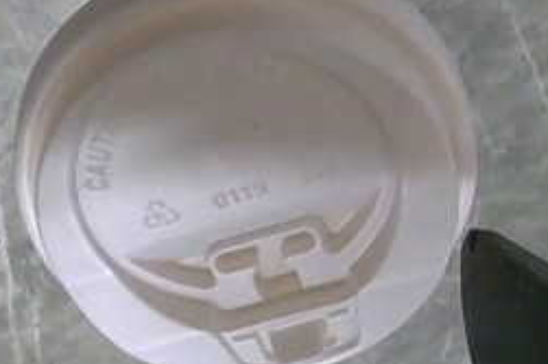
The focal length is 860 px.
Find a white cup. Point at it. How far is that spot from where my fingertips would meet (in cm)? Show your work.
Where the fingertips would meet: pixel (216, 242), depth: about 14.9 cm
White cup: pixel (245, 140), depth: about 14.6 cm
Ahead = object depth - fingertip depth = 14.6 - 14.9 = -0.3 cm
Right of the fingertips: about 0.5 cm
Down from the fingertips: about -1.8 cm
Distance = sqrt(ahead^2 + right^2 + down^2) = sqrt((-0.3)^2 + 0.5^2 + (-1.8)^2) = 1.9 cm
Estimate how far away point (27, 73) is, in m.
0.27
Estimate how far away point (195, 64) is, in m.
0.14
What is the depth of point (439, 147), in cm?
15.1
